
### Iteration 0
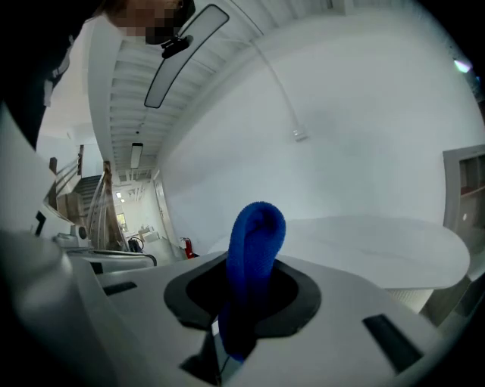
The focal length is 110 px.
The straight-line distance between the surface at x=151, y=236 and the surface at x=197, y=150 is 5.04m.

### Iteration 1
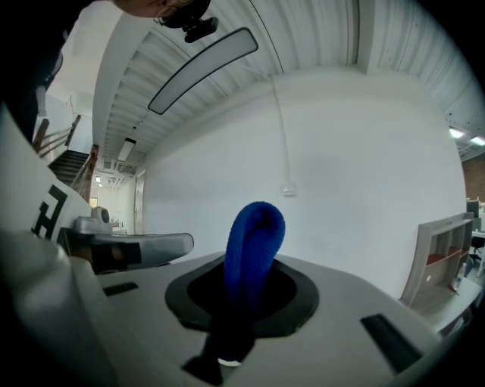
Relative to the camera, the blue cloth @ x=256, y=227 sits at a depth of 0.10m.
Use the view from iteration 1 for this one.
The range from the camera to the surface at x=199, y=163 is 1.27m.
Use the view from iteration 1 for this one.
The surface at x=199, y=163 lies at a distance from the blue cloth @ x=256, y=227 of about 1.34m.
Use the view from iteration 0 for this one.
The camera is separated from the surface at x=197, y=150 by 1.41m.
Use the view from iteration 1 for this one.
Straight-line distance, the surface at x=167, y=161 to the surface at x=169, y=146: 0.31m.
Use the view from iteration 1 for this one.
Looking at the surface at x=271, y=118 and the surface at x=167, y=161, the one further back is the surface at x=167, y=161.
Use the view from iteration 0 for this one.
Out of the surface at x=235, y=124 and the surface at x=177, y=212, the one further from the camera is the surface at x=177, y=212.
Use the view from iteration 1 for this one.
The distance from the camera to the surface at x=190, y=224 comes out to 1.26m.
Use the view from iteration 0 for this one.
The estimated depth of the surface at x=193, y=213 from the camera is 1.73m.
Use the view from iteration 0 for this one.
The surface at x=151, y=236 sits 4.12m from the camera.
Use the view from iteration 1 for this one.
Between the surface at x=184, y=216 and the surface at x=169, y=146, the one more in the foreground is the surface at x=184, y=216.
